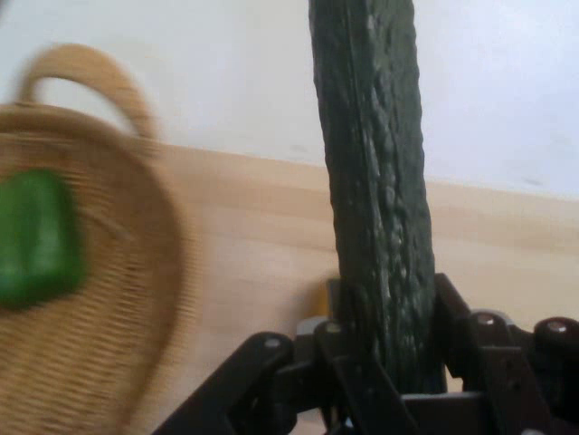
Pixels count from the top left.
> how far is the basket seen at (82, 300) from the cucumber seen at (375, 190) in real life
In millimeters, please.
273 mm
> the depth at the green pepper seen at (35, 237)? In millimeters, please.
343 mm
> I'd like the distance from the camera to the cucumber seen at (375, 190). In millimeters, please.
150 mm
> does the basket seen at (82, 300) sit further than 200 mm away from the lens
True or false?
true
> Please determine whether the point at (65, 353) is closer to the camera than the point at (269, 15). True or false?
true
